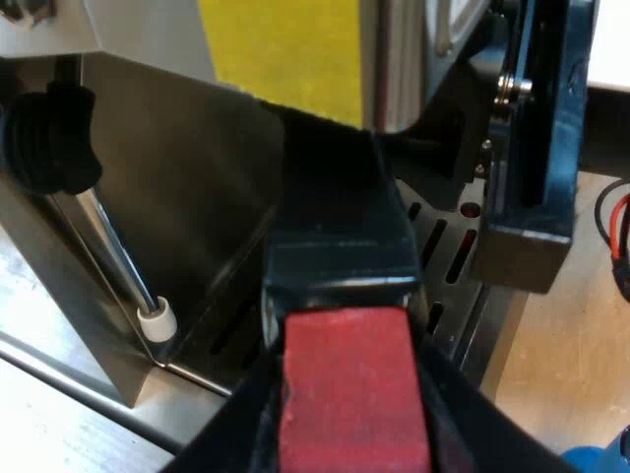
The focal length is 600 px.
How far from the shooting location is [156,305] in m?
0.225

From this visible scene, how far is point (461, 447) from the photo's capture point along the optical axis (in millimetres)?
77

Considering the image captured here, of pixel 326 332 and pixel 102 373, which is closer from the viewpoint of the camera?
pixel 326 332

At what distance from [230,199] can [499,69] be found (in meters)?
0.146

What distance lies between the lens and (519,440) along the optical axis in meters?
0.079

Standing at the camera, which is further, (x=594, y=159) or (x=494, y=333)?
(x=494, y=333)

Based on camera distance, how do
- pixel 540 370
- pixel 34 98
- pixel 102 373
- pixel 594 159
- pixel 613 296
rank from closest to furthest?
pixel 34 98 < pixel 594 159 < pixel 102 373 < pixel 540 370 < pixel 613 296

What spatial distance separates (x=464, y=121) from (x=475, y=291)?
0.423ft

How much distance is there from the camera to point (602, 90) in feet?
0.506

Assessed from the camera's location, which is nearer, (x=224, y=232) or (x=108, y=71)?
(x=108, y=71)

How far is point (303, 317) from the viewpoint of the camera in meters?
0.090

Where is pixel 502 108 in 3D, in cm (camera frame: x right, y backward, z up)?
(4.4, -14.8, 3.5)

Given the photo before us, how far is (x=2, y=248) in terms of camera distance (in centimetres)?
28.3

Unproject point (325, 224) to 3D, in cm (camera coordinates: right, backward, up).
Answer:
(0.0, -9.6, 0.4)

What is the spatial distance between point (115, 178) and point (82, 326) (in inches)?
2.14

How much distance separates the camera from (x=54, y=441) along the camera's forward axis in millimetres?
237

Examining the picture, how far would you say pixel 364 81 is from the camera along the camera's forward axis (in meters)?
0.078

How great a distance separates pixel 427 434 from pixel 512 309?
0.196 m

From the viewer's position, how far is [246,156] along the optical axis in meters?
0.267

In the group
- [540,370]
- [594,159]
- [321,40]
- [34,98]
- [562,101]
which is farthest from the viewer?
[540,370]

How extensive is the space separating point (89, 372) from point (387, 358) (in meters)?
0.202

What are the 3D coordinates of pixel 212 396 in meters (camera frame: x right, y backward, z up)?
(-0.045, -0.242, -0.059)

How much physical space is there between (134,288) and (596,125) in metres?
0.157
